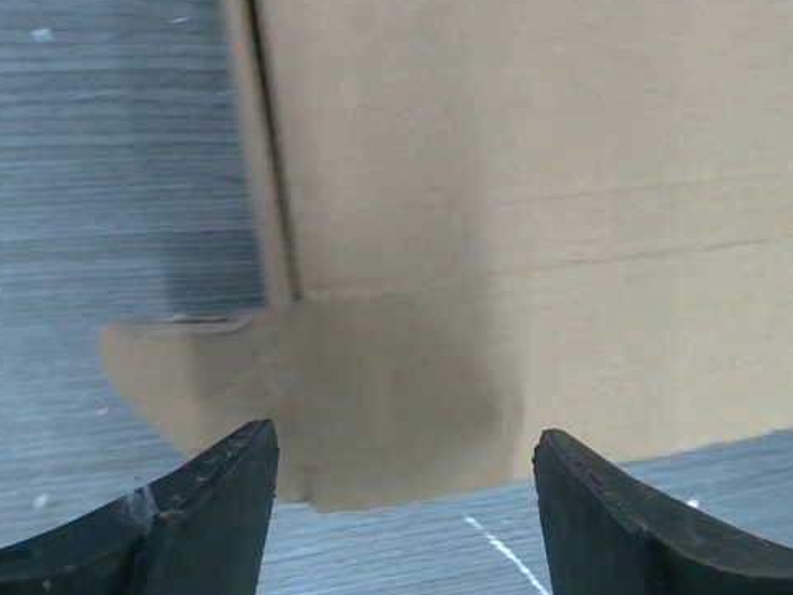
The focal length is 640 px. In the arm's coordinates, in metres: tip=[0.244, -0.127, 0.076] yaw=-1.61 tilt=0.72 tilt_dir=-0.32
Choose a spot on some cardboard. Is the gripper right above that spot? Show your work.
Cardboard: pixel (610, 205)
Where the gripper would land: (389, 418)
Gap right in the picture ~ 0.057 m
Gap up in the picture ~ 0.053 m
Picture right, in the arm's axes = (cos(yaw), sin(yaw)) = (cos(-1.61), sin(-1.61)) = (-0.039, -0.999)
Picture up, in the arm's axes = (-sin(yaw), cos(yaw)) = (0.999, -0.039)
Move = gap right * picture right + gap up * picture up = 0.057 * (-0.039, -0.999) + 0.053 * (0.999, -0.039) = (0.051, -0.059) m
New position = tip + move = (0.244, -0.127) + (0.051, -0.059) = (0.295, -0.186) m
Distance to move = sqrt(0.051**2 + (-0.059)**2) = 0.078 m
Lined up (within 0.02 m)? 0.078 >= 0.02, so no
